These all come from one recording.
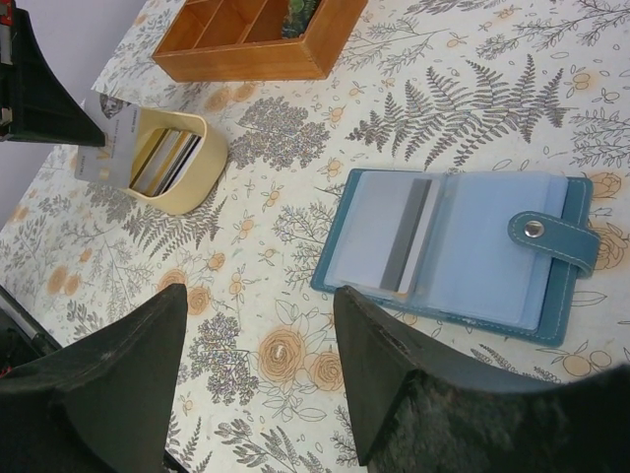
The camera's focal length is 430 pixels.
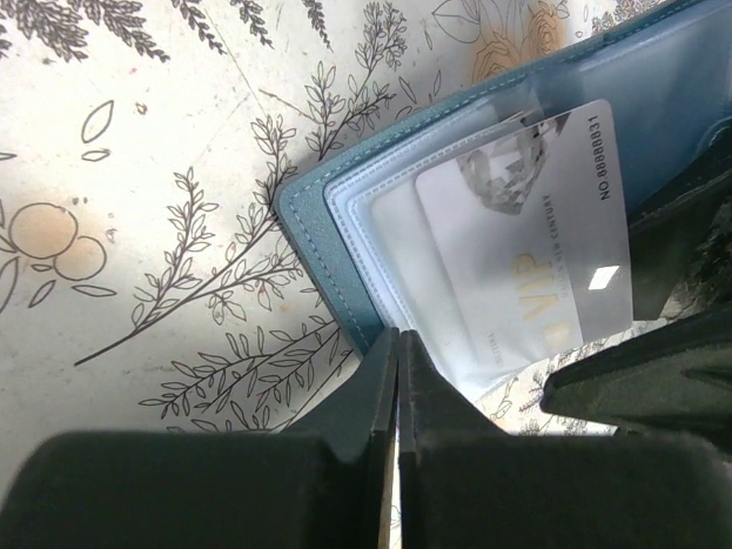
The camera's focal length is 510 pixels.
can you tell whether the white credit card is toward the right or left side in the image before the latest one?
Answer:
Left
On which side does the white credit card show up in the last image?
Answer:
Right
